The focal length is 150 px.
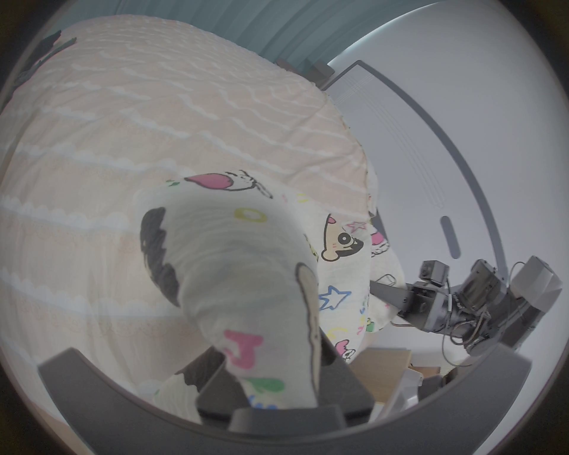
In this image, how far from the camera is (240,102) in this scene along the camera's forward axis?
0.28 metres

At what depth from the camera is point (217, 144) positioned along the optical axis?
0.21 meters

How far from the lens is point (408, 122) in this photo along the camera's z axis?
0.49m

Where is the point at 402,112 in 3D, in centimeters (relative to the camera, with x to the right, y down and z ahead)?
(56.6, -55.1, 51.1)

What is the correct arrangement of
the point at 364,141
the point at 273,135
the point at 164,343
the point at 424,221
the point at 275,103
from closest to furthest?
the point at 164,343 < the point at 273,135 < the point at 275,103 < the point at 424,221 < the point at 364,141

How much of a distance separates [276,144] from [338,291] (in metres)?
0.30

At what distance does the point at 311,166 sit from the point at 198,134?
22.7 cm

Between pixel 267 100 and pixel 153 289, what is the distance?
0.48m

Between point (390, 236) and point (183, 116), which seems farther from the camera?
point (390, 236)

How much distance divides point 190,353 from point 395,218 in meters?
0.71

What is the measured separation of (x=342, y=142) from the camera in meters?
0.38

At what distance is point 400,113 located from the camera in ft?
1.70

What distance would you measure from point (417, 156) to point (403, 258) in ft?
1.39

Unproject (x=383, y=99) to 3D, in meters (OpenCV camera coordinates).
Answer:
(0.529, -0.687, 0.578)

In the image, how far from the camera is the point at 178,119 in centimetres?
17.7

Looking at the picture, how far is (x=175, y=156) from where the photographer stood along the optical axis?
16.2cm

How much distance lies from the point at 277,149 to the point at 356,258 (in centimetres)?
26.4

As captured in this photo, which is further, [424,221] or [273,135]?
[424,221]

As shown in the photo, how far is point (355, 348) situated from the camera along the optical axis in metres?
0.13

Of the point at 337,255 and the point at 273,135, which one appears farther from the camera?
the point at 273,135

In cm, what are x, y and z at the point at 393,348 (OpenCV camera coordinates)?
(52.1, 58.1, 51.2)

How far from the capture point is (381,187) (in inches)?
23.53

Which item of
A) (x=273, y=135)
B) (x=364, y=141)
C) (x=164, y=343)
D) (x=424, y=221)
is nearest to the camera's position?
(x=164, y=343)
